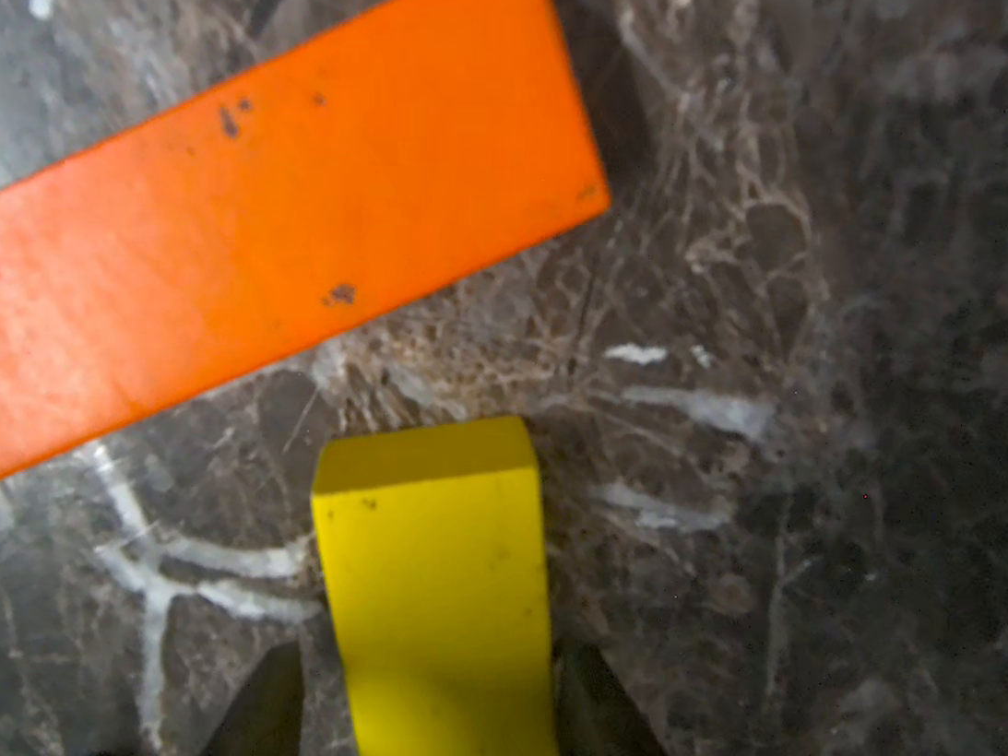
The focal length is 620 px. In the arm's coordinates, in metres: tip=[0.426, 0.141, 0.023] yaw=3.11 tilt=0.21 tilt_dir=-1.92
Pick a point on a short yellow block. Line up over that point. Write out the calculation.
Short yellow block: at (436, 614)
Spot straight below the gripper: (422, 675)
Gap right in the picture: about 0.001 m
Gap up in the picture: about 0.016 m
Picture right, in the arm's axes = (cos(yaw), sin(yaw)) = (cos(3.11), sin(3.11)) = (-1.000, 0.032)
Picture up, in the arm's axes = (-sin(yaw), cos(yaw)) = (-0.032, -1.000)
Move = gap right * picture right + gap up * picture up = 0.001 * (-1.000, 0.032) + 0.016 * (-0.032, -1.000) = (-0.002, -0.016) m
Target = tip + move = (0.426, 0.141) + (-0.002, -0.016) = (0.424, 0.125) m
Distance to move = sqrt((-0.002)^2 + (-0.016)^2) = 0.016 m
Lined up before moving (within 0.02 m)? 0.016 < 0.02, so yes
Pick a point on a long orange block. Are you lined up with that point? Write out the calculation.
Long orange block: at (213, 210)
Spot straight below the gripper: (422, 675)
Gap right in the picture: about -0.024 m
Gap up in the picture: about 0.066 m
Picture right, in the arm's axes = (cos(yaw), sin(yaw)) = (cos(3.11), sin(3.11)) = (-1.000, 0.032)
Picture up, in the arm's axes = (-sin(yaw), cos(yaw)) = (-0.032, -1.000)
Move = gap right * picture right + gap up * picture up = -0.024 * (-1.000, 0.032) + 0.066 * (-0.032, -1.000) = (0.022, -0.067) m
Target = tip + move = (0.426, 0.141) + (0.022, -0.067) = (0.448, 0.074) m
Distance to move = sqrt(0.022^2 + (-0.067)^2) = 0.071 m
Lined up (within 0.02 m)? 0.071 >= 0.02, so no
